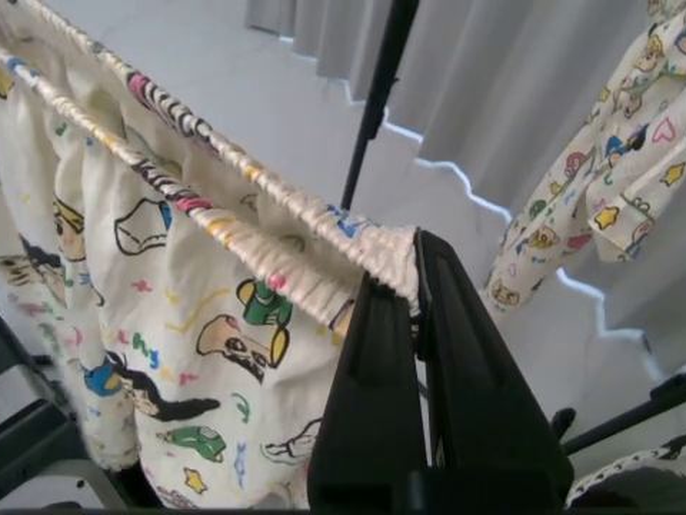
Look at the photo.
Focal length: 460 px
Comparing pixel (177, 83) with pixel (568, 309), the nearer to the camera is pixel (568, 309).
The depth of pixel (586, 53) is 1.1 metres.
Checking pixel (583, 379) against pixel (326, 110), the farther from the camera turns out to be pixel (326, 110).
